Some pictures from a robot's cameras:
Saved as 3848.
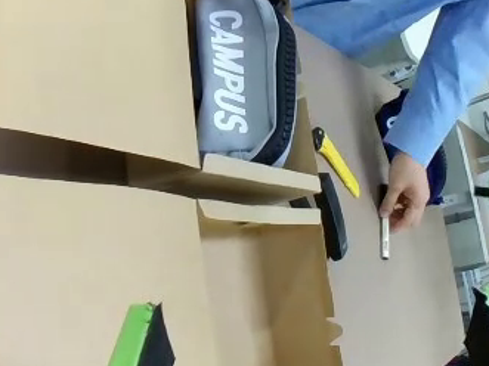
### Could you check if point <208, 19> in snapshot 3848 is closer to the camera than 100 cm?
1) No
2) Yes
2) Yes

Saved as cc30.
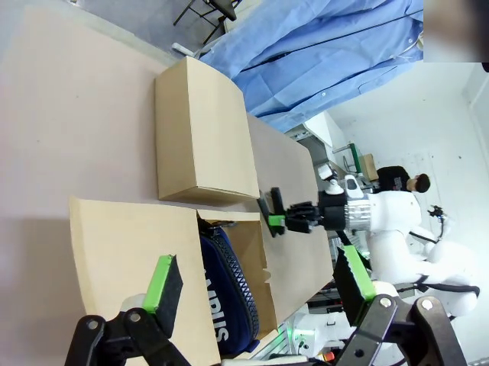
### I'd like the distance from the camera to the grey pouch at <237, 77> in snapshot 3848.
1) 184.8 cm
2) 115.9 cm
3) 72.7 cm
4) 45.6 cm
4) 45.6 cm

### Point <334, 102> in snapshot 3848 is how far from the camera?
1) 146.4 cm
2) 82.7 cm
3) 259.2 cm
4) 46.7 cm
2) 82.7 cm

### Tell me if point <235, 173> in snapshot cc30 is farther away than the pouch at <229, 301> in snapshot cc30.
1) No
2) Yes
2) Yes

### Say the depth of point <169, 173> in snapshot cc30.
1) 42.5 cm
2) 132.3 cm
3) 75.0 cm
1) 42.5 cm

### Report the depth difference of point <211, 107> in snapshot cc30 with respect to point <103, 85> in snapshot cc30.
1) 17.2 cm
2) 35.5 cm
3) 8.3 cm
3) 8.3 cm

